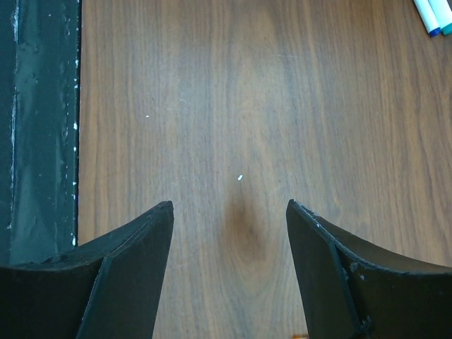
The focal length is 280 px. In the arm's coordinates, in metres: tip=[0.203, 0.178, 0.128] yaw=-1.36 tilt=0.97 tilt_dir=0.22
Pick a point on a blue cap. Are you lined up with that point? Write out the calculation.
Blue cap: pixel (436, 31)
Going straight down, the gripper lands at: (232, 203)
Gap right in the image: about 0.202 m
Gap up in the image: about 0.169 m
Image right, in the arm's axes = (cos(yaw), sin(yaw)) = (cos(-1.36), sin(-1.36)) = (0.209, -0.978)
Image up, in the arm's axes = (-sin(yaw), cos(yaw)) = (0.978, 0.209)
Move = gap right * image right + gap up * image up = 0.202 * (0.209, -0.978) + 0.169 * (0.978, 0.209) = (0.208, -0.162) m
Target = tip + move = (0.203, 0.178) + (0.208, -0.162) = (0.411, 0.016) m
Length of the move = sqrt(0.208^2 + (-0.162)^2) = 0.264 m
Lined up (within 0.02 m)? 0.264 >= 0.02, so no
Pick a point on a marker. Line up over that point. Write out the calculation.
Marker: pixel (427, 15)
Going straight down, the gripper lands at: (232, 203)
Gap right in the image: about 0.193 m
Gap up in the image: about 0.184 m
Image right, in the arm's axes = (cos(yaw), sin(yaw)) = (cos(-1.36), sin(-1.36)) = (0.209, -0.978)
Image up, in the arm's axes = (-sin(yaw), cos(yaw)) = (0.978, 0.209)
Move = gap right * image right + gap up * image up = 0.193 * (0.209, -0.978) + 0.184 * (0.978, 0.209) = (0.220, -0.150) m
Target = tip + move = (0.203, 0.178) + (0.220, -0.150) = (0.423, 0.028) m
Length of the move = sqrt(0.220^2 + (-0.150)^2) = 0.266 m
Already lined up (within 0.02 m)? 0.266 >= 0.02, so no
